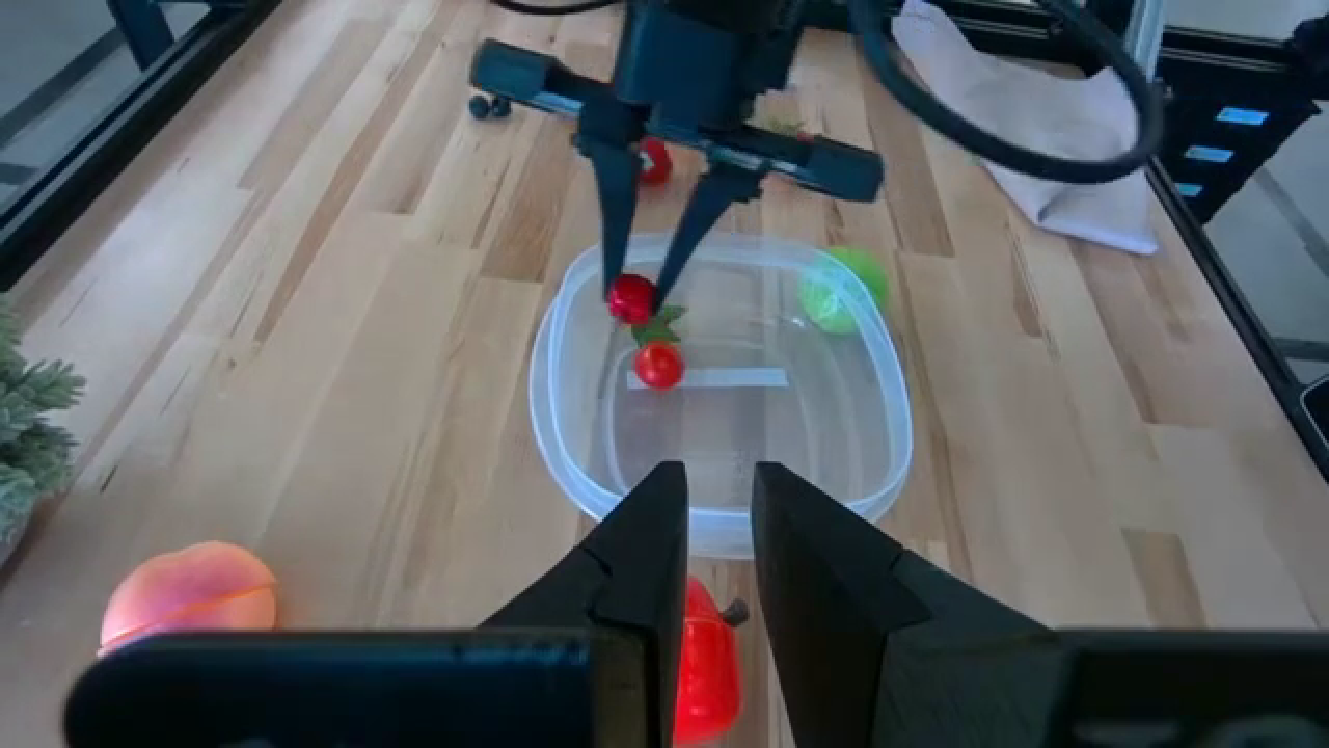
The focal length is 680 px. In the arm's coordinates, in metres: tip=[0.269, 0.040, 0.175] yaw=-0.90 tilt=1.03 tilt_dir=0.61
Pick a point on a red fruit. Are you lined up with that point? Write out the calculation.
Red fruit: pixel (700, 663)
Going straight down, the gripper lands at: (650, 740)
Error right in the image ≈ 0.016 m
Error up in the image ≈ 0.020 m
Image right, in the arm's axes = (cos(yaw), sin(yaw)) = (cos(-0.90), sin(-0.90)) = (0.622, -0.783)
Image up, in the arm's axes = (-sin(yaw), cos(yaw)) = (0.783, 0.622)
Move = error right × image right + error up × image up = 0.016 × (0.622, -0.783) + 0.020 × (0.783, 0.622) = (0.026, 0.000) m
Target = tip + move = (0.269, 0.040) + (0.026, 0.000) = (0.295, 0.040) m
Distance to move = √(0.026² + 0.000²) = 0.026 m
Lined up (within 0.02 m)? 0.026 ≥ 0.02, so no
